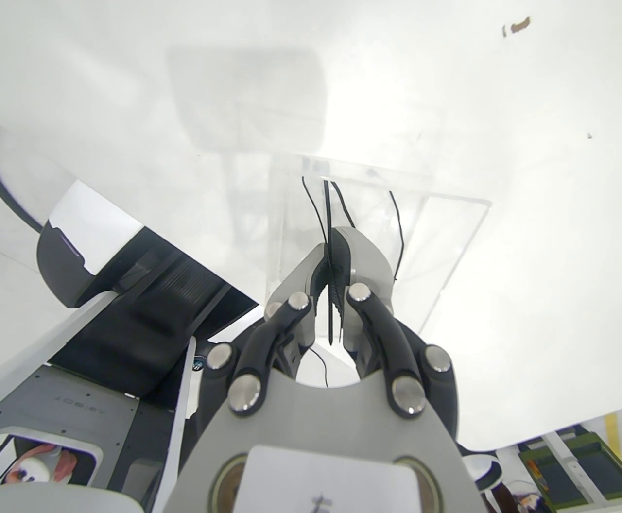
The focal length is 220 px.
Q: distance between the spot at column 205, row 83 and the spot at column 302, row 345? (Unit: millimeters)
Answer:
124 mm
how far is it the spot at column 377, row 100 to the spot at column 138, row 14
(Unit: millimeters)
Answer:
107 mm
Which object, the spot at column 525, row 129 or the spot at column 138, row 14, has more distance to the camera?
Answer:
The spot at column 525, row 129
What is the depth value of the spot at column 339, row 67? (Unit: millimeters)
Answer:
101 mm
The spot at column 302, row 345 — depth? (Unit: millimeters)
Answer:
86 mm
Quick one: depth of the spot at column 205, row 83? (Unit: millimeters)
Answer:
100 mm
